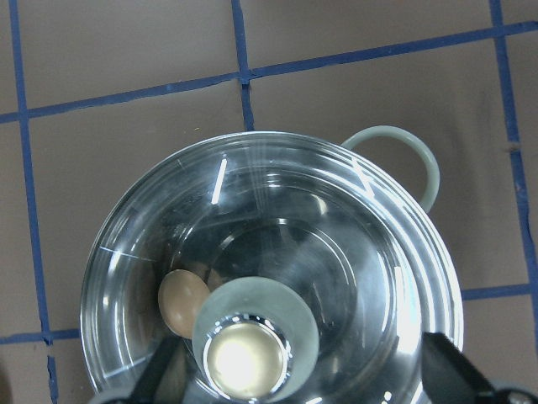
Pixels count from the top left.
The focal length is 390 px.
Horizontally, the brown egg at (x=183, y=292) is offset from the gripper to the left.
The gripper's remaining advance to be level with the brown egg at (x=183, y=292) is 158mm.
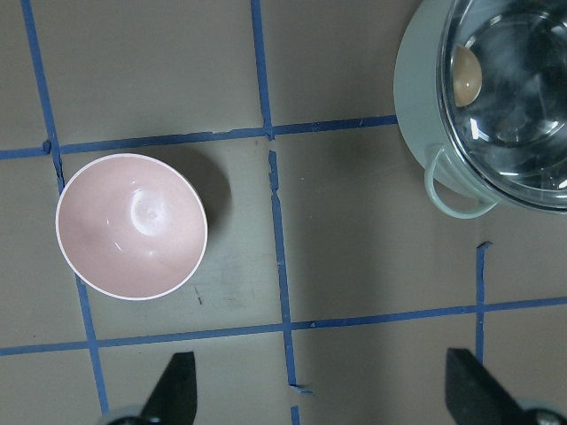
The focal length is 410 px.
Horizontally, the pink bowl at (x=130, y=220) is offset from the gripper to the left.
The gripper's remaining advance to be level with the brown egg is 245mm.
